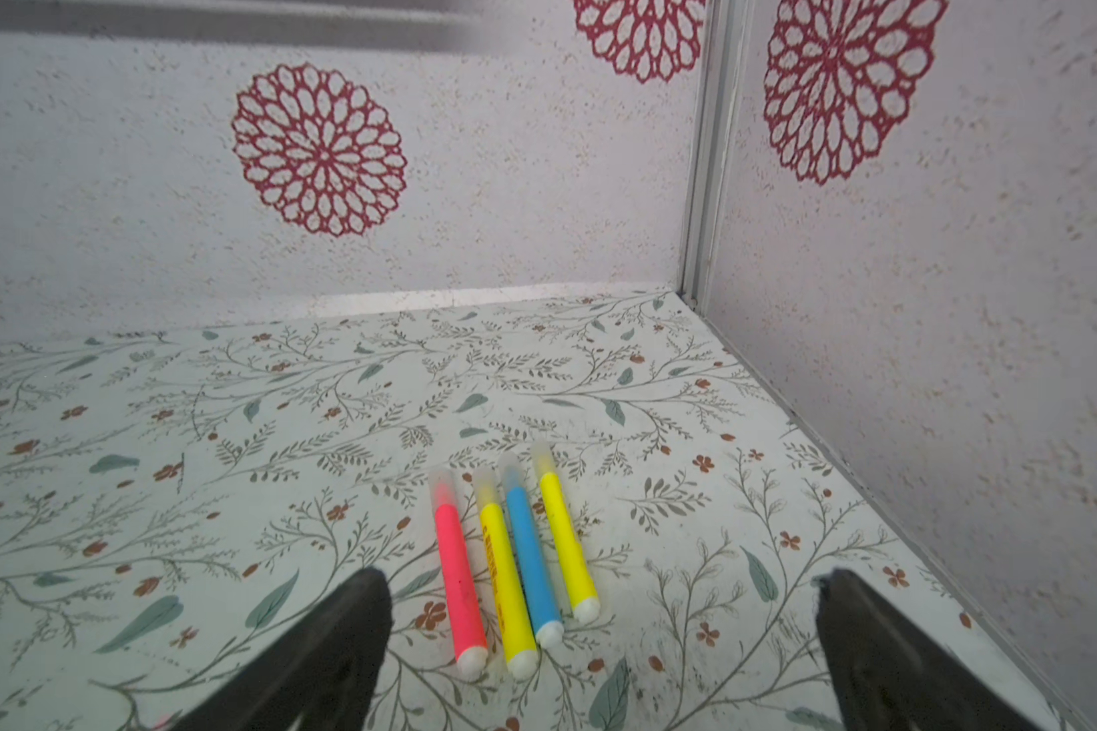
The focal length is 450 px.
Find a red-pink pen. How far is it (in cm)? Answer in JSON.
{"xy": [460, 575], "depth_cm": 25.4}
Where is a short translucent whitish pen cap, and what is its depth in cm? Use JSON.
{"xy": [510, 467], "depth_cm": 32.9}
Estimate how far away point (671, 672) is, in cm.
22.8
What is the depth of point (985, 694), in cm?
6.2
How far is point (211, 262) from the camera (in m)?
0.520
